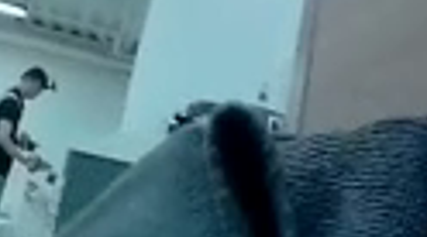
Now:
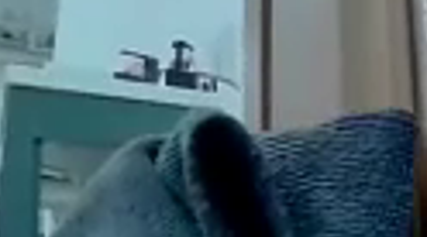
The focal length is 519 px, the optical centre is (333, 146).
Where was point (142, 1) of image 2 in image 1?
[227, 29]
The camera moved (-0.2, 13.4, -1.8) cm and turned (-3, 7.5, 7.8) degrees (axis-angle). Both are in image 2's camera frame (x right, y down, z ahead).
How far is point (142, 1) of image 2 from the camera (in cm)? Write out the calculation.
Same point in image 1: (227, 29)
Lens distortion: too large to triangulate
Depth ~ 343.4 cm
